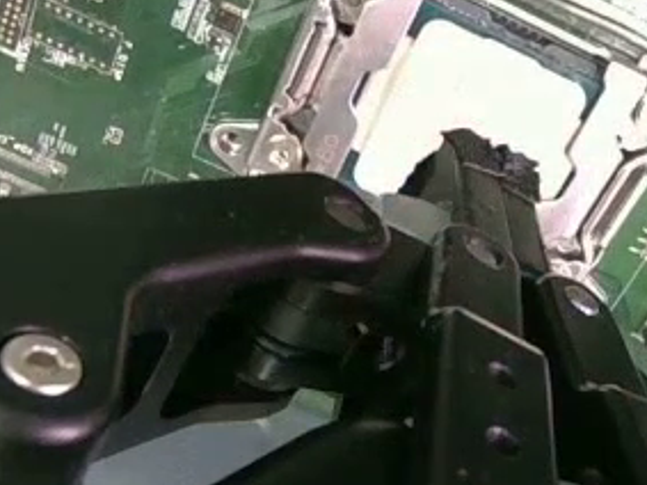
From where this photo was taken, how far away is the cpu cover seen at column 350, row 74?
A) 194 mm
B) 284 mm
A)
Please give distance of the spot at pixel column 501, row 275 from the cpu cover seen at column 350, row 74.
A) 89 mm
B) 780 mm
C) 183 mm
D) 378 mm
A)
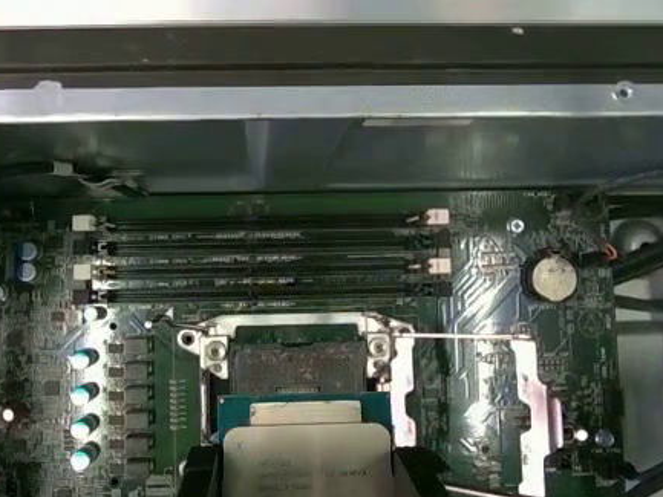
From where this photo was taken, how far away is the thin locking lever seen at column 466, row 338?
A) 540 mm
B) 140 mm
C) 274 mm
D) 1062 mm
C)
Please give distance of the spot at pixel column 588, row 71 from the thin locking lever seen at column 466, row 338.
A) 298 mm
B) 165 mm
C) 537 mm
B)
